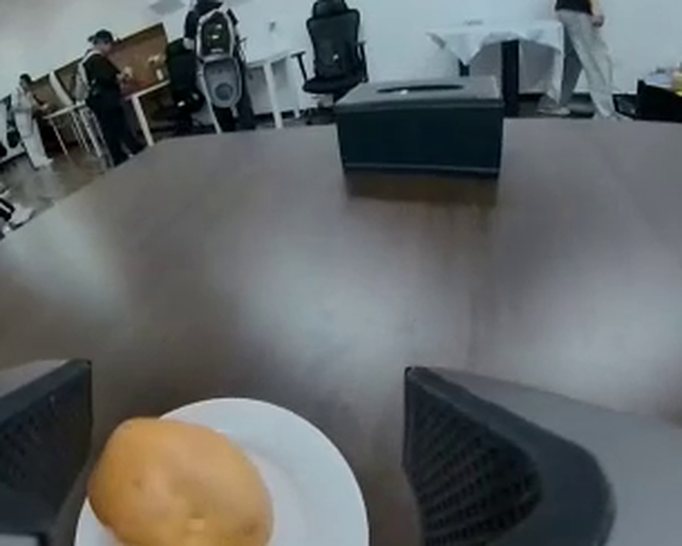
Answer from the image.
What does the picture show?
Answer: A potato-like item sits on a white plate between two gripper fingers on a dark table, with a black box further back and people standing in the room behind.
Taking the black box at (419,126) as the closer one, how much farther is the surface at (153,43)? [cm] Leave out the unit.
Answer: 278.5
How far away does the surface at (182,240) sit from the point where this was shot? [cm] Leave out the unit.
Answer: 38.1
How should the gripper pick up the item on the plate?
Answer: Close the fingers gently around its sides and lift it straight up without tipping the plate.
How far back from the lens is the surface at (408,260)? [cm] Leave out the unit.
Answer: 31.5
